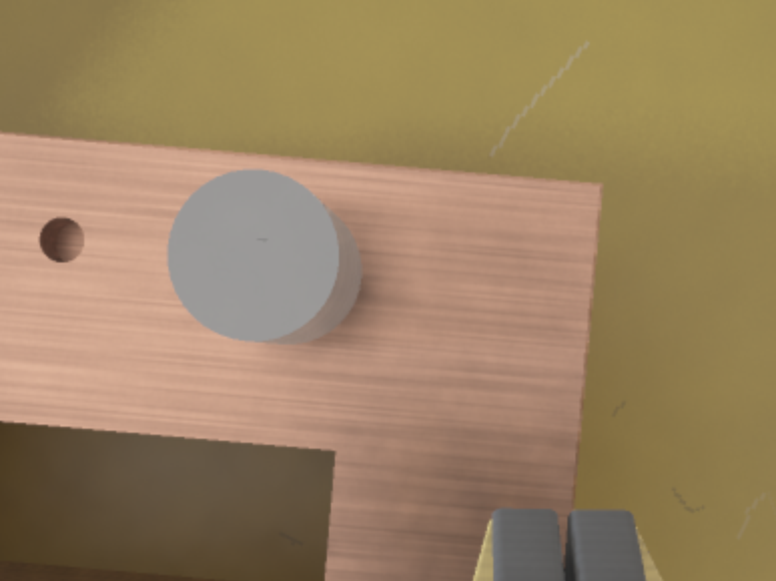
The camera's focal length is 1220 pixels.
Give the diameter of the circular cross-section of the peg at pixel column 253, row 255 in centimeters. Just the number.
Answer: 2
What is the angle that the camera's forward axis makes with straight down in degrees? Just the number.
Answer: 6
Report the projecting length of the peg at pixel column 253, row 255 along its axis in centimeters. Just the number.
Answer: 3
